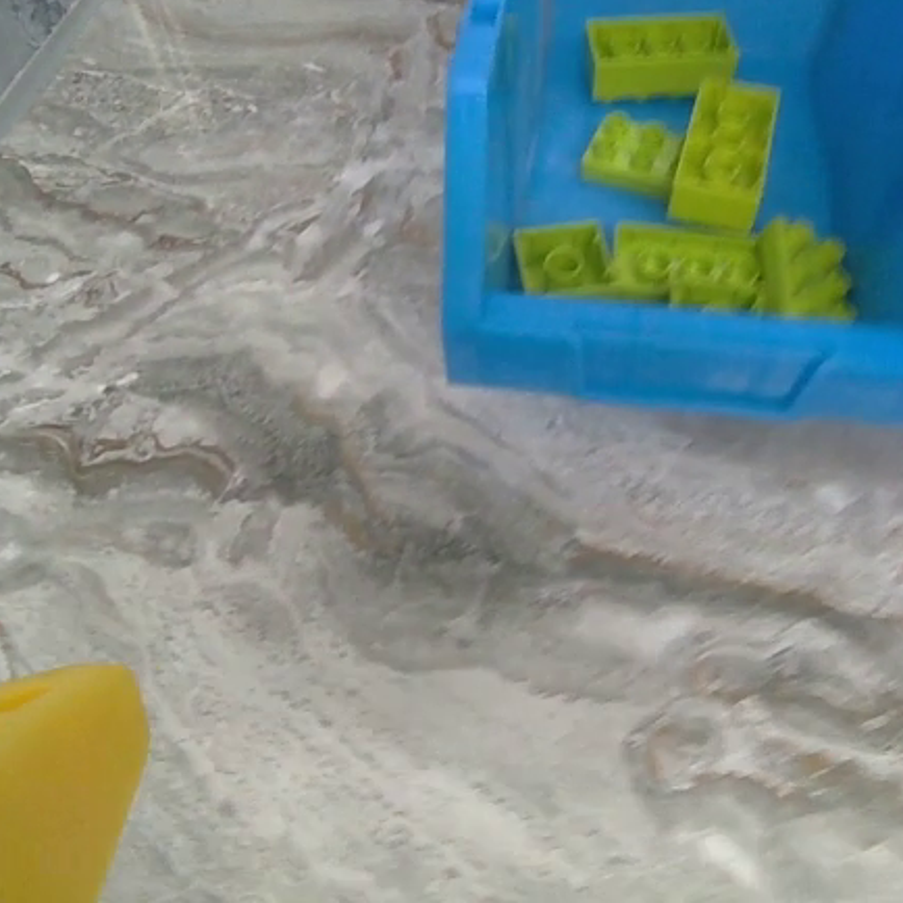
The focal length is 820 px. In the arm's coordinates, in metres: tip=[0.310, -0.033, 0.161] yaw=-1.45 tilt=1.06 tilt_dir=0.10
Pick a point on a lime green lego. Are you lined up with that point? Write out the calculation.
Lime green lego: pixel (662, 55)
Where the gripper would land if it went straight down: (529, 859)
Error right in the picture ≈ 0.058 m
Error up in the picture ≈ 0.310 m
Picture right, in the arm's axes = (cos(yaw), sin(yaw)) = (cos(-1.45), sin(-1.45)) = (0.121, -0.993)
Picture up, in the arm's axes = (-sin(yaw), cos(yaw)) = (0.993, 0.121)
Move = error right · picture right + error up · picture up = 0.058 · (0.121, -0.993) + 0.310 · (0.993, 0.121) = (0.315, -0.020) m
Goal = tip + move = (0.310, -0.033) + (0.315, -0.020) = (0.625, -0.053) m
Length of the move = √(0.315² + (-0.020)²) = 0.316 m
Lined up (within 0.02 m)? 0.316 ≥ 0.02, so no
